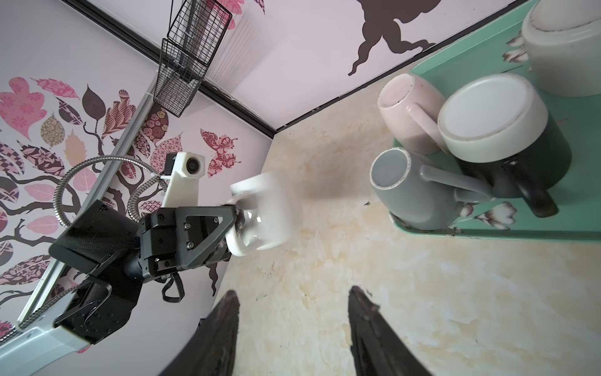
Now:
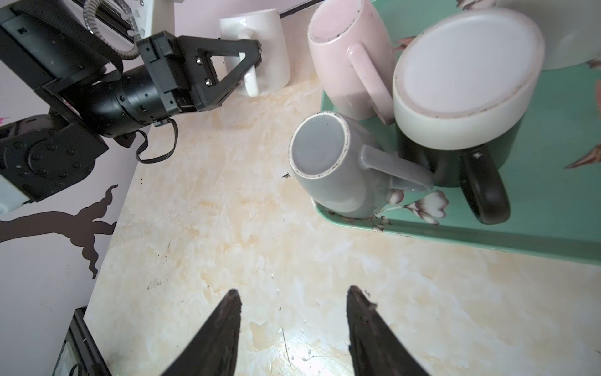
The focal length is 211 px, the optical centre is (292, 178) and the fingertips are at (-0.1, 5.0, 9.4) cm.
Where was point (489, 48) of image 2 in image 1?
[496, 96]
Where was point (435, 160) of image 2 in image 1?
[491, 175]
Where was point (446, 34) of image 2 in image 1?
[469, 92]
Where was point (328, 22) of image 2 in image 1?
[392, 94]
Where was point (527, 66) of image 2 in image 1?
[523, 102]
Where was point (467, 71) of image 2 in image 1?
[485, 111]
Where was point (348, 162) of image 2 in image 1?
[412, 177]
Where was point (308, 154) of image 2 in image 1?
[382, 175]
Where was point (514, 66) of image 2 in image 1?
[514, 104]
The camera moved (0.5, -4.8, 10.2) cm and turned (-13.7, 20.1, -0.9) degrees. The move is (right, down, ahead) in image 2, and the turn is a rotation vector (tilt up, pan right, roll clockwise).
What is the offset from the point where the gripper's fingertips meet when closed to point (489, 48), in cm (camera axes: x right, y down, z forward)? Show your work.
Match in image 1: (496, 96)
Lens distortion: small
With the camera's turn undone = (496, 96) rotated by (13.7, -20.1, 0.9) degrees = (400, 61)
Shift in x = 400 - 489 = -89 px
Pixels from centre = 400 - 292 = 108 px
Depth = (focal length * move right - pixels from centre * move ahead) / shift = (211 * 0.5 - 108 * 10.2) / (-89) = (105.5 - 1101.6) / (-89) = -996.1 / (-89) = 11.2 cm
Right of the camera ~ 10.5 cm
Down from the camera ~ -6.5 cm
From the fingertips = (right, down, depth) - fingertips = (10.5, -6.5, 11.2) - (-0.1, 5.0, 9.4) = (10.6, -11.5, 1.8) cm
Would closing now pinch that exact spot? no
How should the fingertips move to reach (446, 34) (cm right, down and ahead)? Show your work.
Match in image 1: (469, 92)
Lens distortion: small
With the camera's turn undone = (469, 92) rotated by (13.7, -20.1, 0.9) degrees = (382, 53)
Shift in x = 382 - 446 = -64 px
Pixels from centre = 382 - 292 = 90 px
Depth = (focal length * move right - pixels from centre * move ahead) / shift = (211 * 0.5 - 90 * 10.2) / (-64) = (105.5 - 918) / (-64) = -812.5 / (-64) = 12.7 cm
Right of the camera ~ 9.4 cm
Down from the camera ~ -8.2 cm
From the fingertips = (right, down, depth) - fingertips = (9.4, -8.2, 12.7) - (-0.1, 5.0, 9.4) = (9.5, -13.2, 3.3) cm
Would closing now pinch that exact spot? no
